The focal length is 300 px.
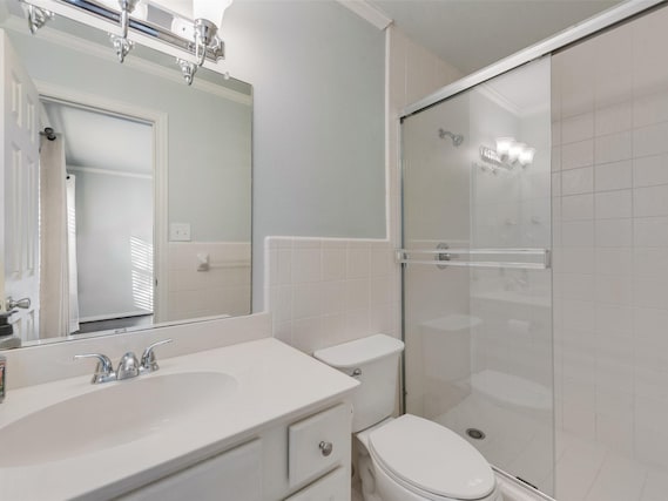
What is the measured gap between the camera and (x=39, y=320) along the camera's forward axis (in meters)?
0.84

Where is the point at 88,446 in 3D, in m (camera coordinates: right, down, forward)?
(-0.56, 0.45, 0.73)

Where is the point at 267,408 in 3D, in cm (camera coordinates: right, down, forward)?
(-14, 34, 65)

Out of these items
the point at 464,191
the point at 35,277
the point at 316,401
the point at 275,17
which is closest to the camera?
the point at 316,401

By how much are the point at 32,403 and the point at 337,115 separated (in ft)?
4.44

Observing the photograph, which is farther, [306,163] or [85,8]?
[306,163]

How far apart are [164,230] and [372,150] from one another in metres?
1.01

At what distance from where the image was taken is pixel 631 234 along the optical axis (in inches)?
57.9

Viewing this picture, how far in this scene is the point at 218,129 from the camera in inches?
43.0

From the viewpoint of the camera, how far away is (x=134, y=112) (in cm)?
96

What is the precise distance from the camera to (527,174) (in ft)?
4.00

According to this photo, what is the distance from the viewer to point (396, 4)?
145cm

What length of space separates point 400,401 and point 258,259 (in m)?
1.13

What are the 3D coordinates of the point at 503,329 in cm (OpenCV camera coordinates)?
(87, 40, 153)

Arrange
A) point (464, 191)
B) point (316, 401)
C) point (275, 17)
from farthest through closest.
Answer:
point (464, 191)
point (275, 17)
point (316, 401)

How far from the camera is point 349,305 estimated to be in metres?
1.40

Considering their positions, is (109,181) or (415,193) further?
(415,193)

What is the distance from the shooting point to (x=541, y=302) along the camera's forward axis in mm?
1358

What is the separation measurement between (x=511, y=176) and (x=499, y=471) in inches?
51.5

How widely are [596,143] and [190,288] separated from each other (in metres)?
2.09

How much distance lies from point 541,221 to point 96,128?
59.3 inches

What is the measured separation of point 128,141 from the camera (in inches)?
37.9

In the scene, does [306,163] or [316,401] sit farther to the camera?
[306,163]
